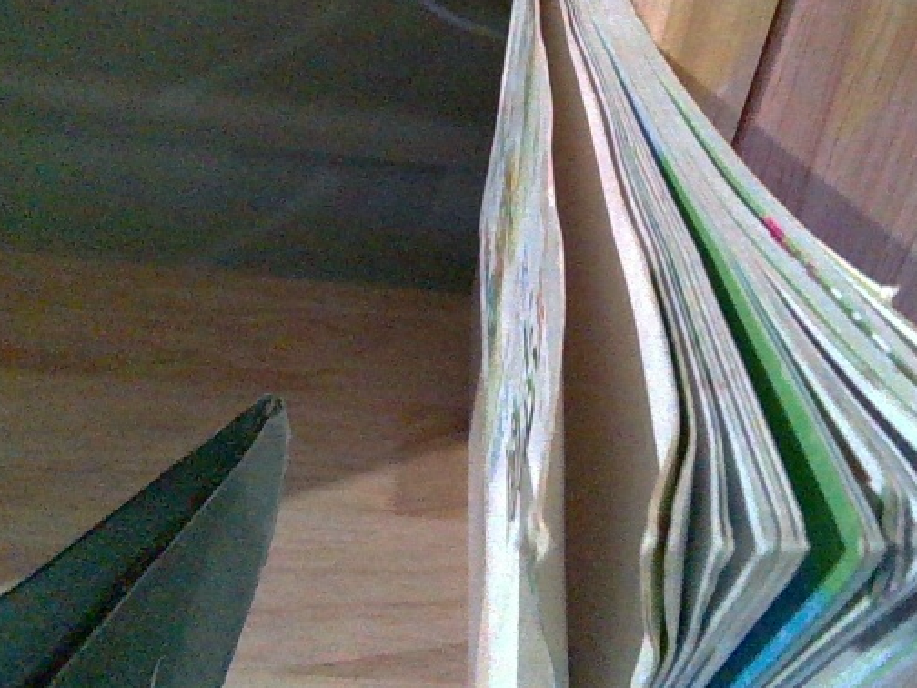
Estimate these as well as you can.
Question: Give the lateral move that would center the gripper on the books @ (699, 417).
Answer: 1.1 cm to the right

